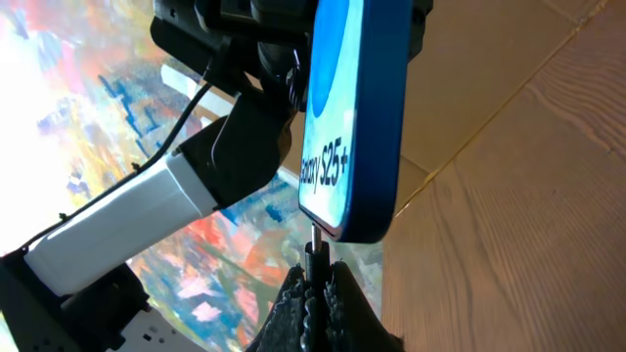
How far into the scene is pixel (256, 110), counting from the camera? 0.211 m
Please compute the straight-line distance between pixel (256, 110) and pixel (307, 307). 0.159 m
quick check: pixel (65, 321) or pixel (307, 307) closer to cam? pixel (307, 307)
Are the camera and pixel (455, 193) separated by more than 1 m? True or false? false
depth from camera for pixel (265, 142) 0.218 m
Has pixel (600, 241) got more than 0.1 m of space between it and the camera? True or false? true
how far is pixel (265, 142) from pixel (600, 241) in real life 0.352 m
